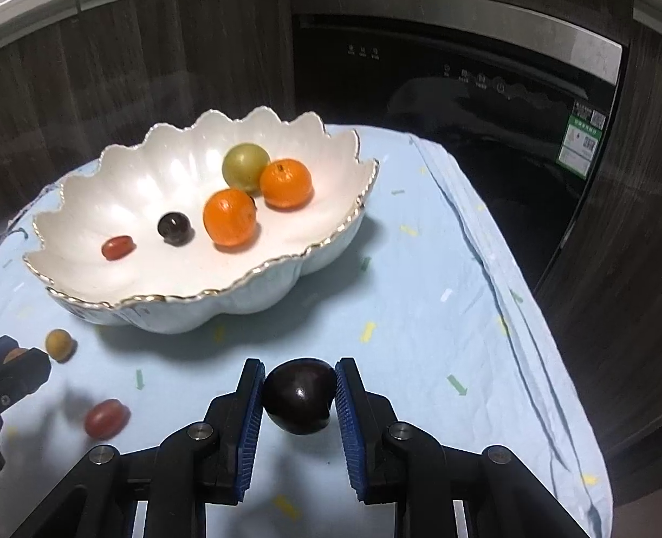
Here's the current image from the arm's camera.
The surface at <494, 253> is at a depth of 0.259 m.
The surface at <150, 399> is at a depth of 0.168 m.
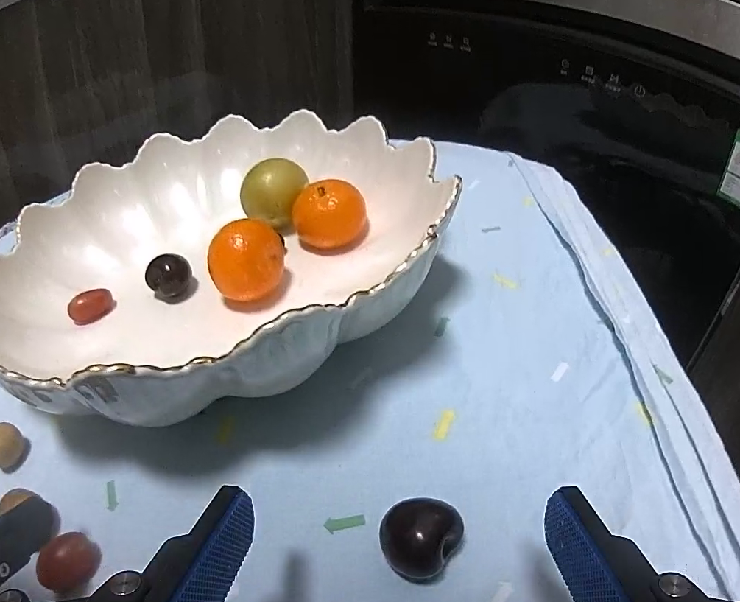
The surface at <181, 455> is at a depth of 0.177 m.
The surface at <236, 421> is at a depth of 0.191 m.
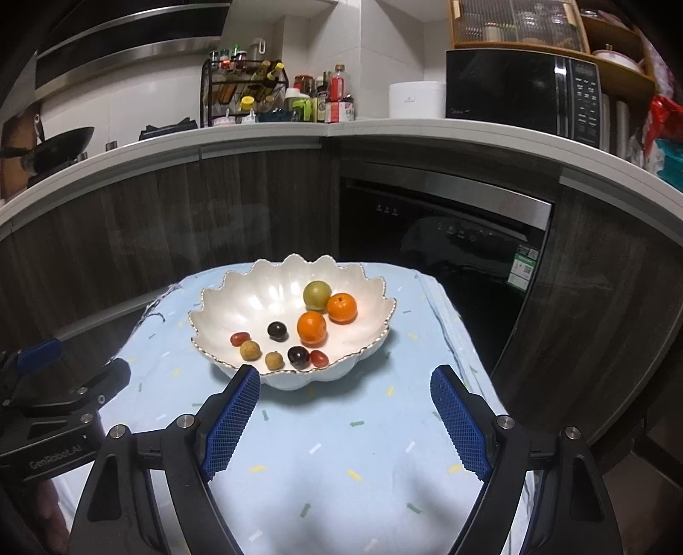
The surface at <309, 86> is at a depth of 0.817 m.
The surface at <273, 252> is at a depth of 0.771 m.
